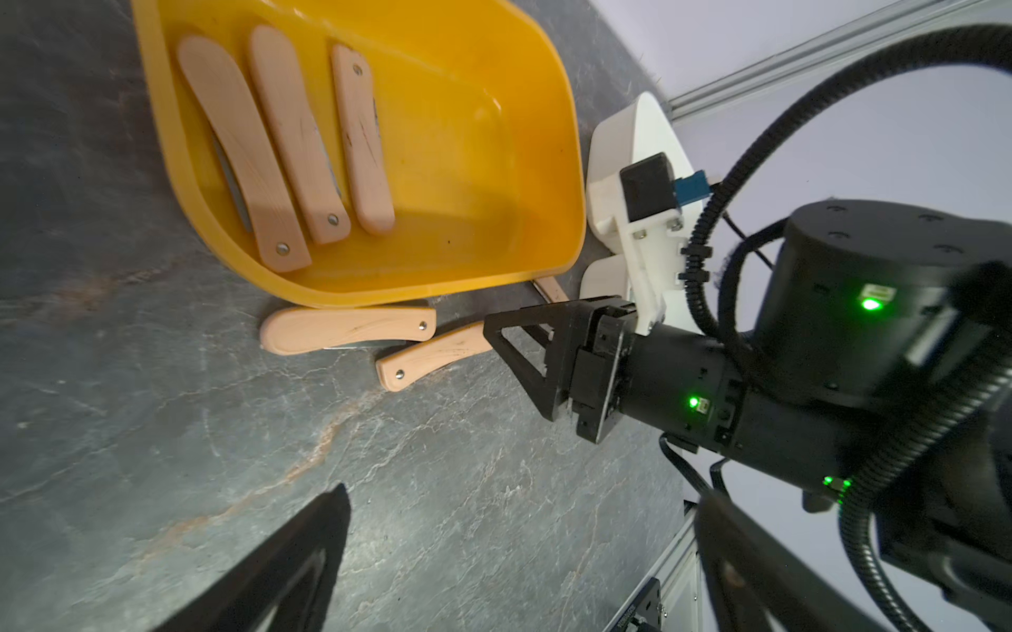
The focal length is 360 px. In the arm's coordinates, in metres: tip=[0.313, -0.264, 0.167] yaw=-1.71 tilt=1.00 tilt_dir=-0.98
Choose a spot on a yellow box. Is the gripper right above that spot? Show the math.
Yellow box: at (494, 164)
Going straight down, the gripper lands at: (304, 437)
Error right in the picture: about 0.129 m
Error up in the picture: about 0.191 m
Picture right, in the arm's axes = (cos(yaw), sin(yaw)) = (cos(-1.71), sin(-1.71)) = (-0.139, -0.990)
Picture up, in the arm's axes = (-sin(yaw), cos(yaw)) = (0.990, -0.139)
Move = error right * picture right + error up * picture up = 0.129 * (-0.139, -0.990) + 0.191 * (0.990, -0.139) = (0.171, -0.154) m
New position = tip + move = (0.313, -0.264) + (0.171, -0.154) = (0.484, -0.418) m
Length of the move = sqrt(0.171^2 + (-0.154)^2) = 0.230 m
Lined up (within 0.02 m)? 0.230 >= 0.02, so no
